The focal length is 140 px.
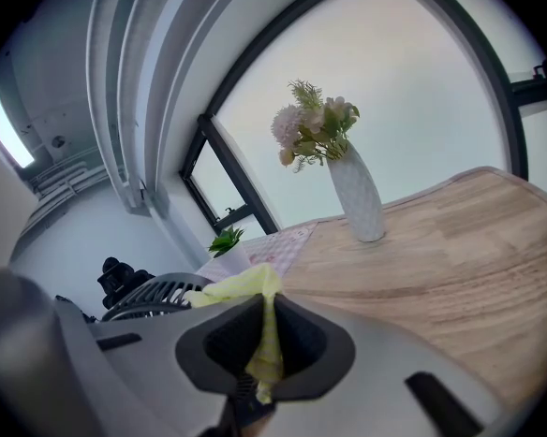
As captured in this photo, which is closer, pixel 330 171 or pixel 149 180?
pixel 330 171

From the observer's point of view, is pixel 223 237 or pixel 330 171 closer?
pixel 330 171

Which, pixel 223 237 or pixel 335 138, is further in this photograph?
pixel 223 237

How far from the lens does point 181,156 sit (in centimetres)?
135.7

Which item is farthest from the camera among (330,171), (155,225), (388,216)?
(155,225)

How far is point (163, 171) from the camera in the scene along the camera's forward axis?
1.357 metres

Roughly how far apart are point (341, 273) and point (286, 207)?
886mm

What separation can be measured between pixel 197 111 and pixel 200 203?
3.590 ft

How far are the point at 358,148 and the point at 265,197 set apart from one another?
2.470 ft

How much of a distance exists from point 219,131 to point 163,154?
2.107 feet

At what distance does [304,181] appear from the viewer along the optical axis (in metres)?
0.895

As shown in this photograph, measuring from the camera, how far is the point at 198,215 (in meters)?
1.695

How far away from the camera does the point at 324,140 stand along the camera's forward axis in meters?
0.212

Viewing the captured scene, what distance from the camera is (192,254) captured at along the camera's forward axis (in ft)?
6.812

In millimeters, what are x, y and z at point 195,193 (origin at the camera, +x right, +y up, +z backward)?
(-1006, 335, -1676)

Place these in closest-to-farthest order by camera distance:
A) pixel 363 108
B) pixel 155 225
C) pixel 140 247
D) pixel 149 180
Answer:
1. pixel 363 108
2. pixel 149 180
3. pixel 140 247
4. pixel 155 225

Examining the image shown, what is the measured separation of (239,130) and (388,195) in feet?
3.540

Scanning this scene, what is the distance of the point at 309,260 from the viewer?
319 mm

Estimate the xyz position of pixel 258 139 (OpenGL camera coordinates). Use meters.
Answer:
(-0.107, 0.558, -0.932)

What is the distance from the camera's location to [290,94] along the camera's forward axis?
2.177ft

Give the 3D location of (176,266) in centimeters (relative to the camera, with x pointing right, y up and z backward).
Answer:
(-169.9, -82.5, -210.2)

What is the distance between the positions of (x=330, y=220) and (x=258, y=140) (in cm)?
79.1

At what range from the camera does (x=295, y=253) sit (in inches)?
15.33
